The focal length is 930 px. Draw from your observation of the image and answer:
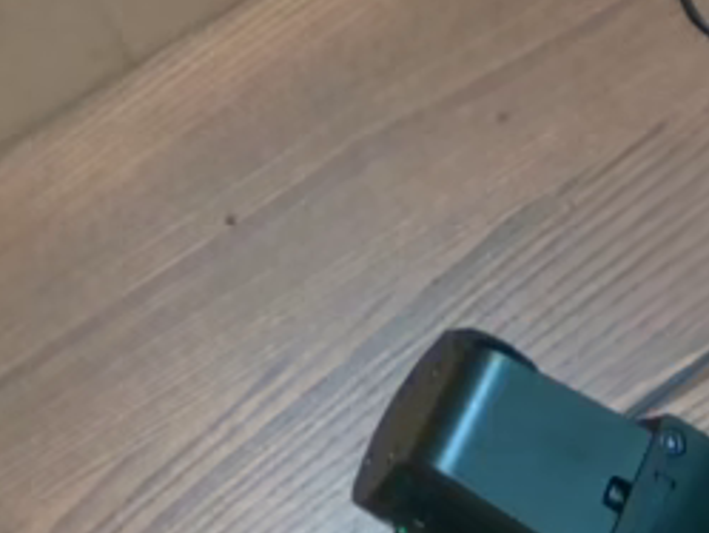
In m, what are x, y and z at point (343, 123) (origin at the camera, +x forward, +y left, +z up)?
(0.611, 0.009, 0.093)

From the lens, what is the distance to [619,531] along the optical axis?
0.231 metres

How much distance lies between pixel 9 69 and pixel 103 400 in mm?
236

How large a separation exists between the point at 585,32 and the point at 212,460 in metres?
0.359

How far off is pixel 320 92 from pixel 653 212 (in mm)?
220

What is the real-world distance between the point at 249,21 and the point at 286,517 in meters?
0.355

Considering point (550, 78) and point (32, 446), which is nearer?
point (32, 446)

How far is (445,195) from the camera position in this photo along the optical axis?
576 millimetres

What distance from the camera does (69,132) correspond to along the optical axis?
2.084 ft

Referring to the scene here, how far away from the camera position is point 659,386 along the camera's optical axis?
0.507 metres

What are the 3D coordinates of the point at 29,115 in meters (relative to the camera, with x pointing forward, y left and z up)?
(0.635, 0.231, 0.108)

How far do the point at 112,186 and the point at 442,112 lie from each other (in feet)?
0.726

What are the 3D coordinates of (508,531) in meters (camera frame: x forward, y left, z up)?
(0.230, -0.036, -0.064)

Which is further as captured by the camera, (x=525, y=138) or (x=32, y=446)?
(x=525, y=138)

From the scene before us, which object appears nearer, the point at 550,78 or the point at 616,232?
the point at 616,232

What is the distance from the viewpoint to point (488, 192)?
0.574m

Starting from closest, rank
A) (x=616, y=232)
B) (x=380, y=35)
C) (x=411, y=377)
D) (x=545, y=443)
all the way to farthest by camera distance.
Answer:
(x=545, y=443), (x=411, y=377), (x=616, y=232), (x=380, y=35)

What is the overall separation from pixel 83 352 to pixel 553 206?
11.57 inches

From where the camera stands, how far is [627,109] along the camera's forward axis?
0.589m

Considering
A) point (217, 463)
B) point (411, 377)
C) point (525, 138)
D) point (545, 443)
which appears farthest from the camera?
point (525, 138)

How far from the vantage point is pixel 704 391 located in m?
0.503

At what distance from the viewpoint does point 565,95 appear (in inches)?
23.62

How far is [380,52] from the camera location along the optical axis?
0.633 meters
